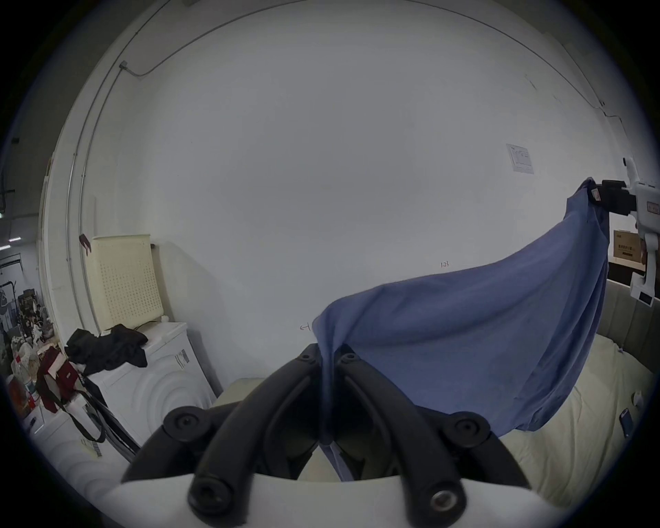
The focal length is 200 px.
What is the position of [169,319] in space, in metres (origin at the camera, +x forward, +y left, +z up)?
(0.840, 0.926, -0.315)

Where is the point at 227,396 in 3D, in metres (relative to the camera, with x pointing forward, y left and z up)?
(0.681, 0.476, -0.605)

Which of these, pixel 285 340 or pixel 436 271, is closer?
pixel 436 271

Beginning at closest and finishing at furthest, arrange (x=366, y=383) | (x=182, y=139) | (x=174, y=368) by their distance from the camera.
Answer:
(x=366, y=383) → (x=174, y=368) → (x=182, y=139)

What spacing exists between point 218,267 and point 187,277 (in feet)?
0.758

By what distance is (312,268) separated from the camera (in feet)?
2.602

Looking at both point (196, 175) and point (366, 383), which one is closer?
point (366, 383)

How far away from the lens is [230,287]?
0.832 m

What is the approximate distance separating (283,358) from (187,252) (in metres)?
0.722

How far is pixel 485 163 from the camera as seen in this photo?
0.667 m

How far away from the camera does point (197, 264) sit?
828 millimetres

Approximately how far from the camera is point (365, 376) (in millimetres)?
74

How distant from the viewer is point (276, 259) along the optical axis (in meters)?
0.798

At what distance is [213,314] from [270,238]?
1.656 feet

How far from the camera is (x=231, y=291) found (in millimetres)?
834

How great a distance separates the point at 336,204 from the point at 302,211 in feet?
0.458

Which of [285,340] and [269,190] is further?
[285,340]

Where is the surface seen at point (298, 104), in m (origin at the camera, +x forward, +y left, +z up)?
(0.687, 0.148, 0.732)

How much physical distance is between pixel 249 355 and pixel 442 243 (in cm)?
106.3

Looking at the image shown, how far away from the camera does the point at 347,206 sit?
748mm

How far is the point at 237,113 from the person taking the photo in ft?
2.305

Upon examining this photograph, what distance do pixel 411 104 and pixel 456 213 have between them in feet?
1.817

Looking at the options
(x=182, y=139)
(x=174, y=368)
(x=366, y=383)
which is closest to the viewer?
(x=366, y=383)
